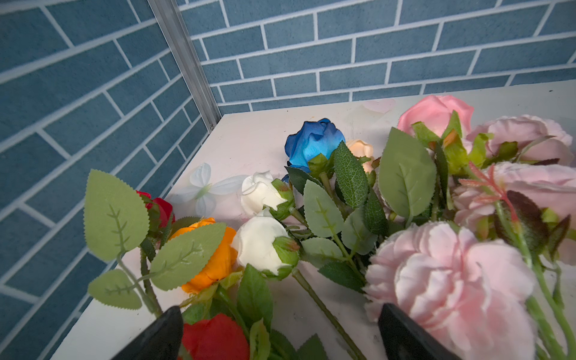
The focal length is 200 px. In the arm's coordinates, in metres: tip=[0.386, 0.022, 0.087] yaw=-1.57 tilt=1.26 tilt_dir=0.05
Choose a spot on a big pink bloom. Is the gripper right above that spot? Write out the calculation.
Big pink bloom: pixel (519, 174)
Spot straight below the gripper: (298, 343)
Gap right in the image ~ 0.152 m
Gap up in the image ~ 0.066 m
Image right, in the arm's axes = (cos(yaw), sin(yaw)) = (cos(-1.57), sin(-1.57)) = (0.001, -1.000)
Image up, in the arm's axes = (-sin(yaw), cos(yaw)) = (1.000, 0.001)
Move = gap right * image right + gap up * image up = 0.152 * (0.001, -1.000) + 0.066 * (1.000, 0.001) = (0.066, -0.152) m
New position = tip + move = (0.386, 0.022) + (0.066, -0.152) = (0.452, -0.130) m
Length of the move = sqrt(0.066**2 + (-0.152)**2) = 0.166 m
Lined up (within 0.02 m)? 0.166 >= 0.02, so no
